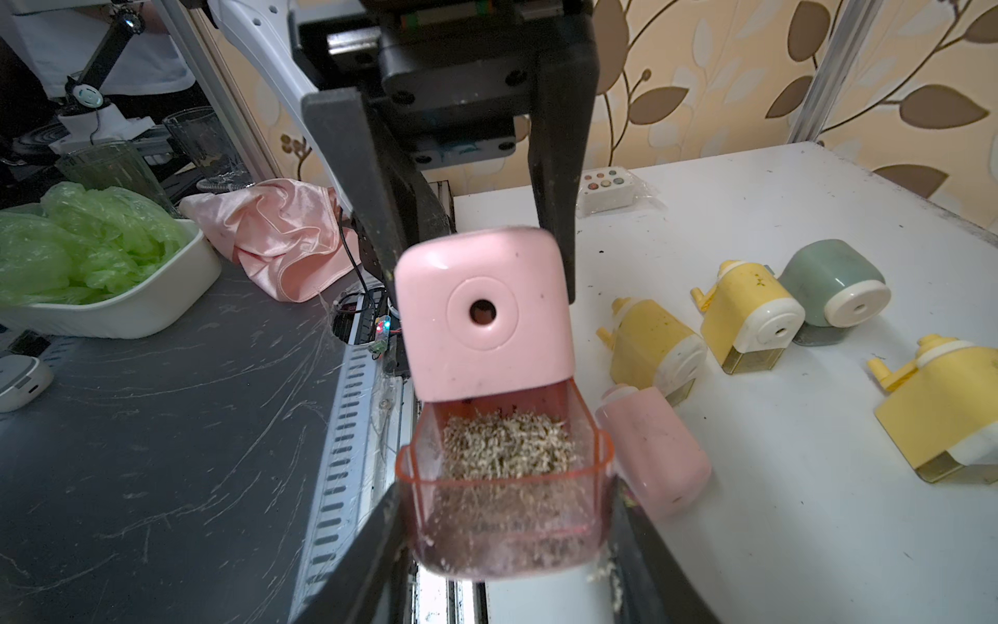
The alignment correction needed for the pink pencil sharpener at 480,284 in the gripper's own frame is 0.008 m to the left and 0.050 m up.
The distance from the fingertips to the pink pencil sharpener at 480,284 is 0.057 m.
